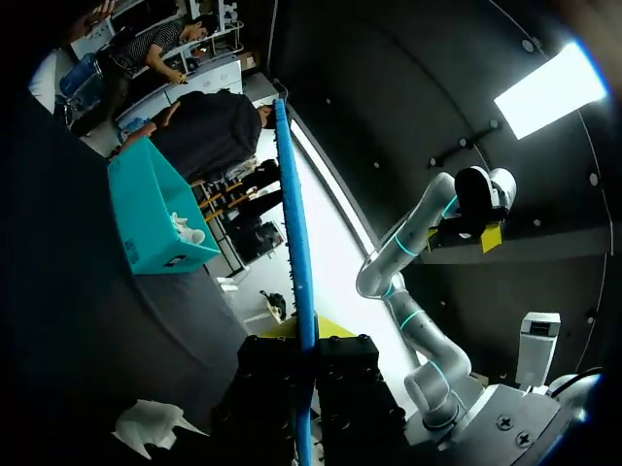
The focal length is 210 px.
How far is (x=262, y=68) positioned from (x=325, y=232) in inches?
136.08

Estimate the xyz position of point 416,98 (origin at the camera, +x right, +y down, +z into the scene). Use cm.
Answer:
(124.3, -162.2, 173.4)

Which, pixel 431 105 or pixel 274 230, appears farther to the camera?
pixel 274 230

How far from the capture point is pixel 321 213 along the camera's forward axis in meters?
3.445

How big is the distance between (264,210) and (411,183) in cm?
206.8

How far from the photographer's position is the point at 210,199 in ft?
8.200

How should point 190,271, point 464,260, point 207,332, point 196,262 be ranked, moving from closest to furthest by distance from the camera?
point 207,332, point 196,262, point 190,271, point 464,260

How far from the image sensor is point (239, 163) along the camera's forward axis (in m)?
1.252

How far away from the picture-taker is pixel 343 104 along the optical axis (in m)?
2.896

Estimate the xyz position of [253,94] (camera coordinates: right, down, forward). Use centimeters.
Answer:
(-97.6, -248.8, 283.0)

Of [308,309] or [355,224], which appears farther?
[355,224]

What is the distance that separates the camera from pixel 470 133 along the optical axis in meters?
1.375

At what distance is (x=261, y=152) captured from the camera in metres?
3.423

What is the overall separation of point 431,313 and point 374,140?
3203mm

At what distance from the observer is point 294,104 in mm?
3193

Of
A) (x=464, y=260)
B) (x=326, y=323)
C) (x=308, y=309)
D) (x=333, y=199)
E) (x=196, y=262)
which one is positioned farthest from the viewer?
(x=333, y=199)

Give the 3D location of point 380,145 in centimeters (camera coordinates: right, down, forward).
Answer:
(108.2, -141.6, 277.1)

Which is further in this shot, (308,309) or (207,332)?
(207,332)

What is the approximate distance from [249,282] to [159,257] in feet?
9.328

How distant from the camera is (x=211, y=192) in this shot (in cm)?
269.1

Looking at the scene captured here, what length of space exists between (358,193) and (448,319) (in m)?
3.044

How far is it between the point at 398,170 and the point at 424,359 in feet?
11.704

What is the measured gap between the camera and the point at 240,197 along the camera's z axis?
8.140 feet
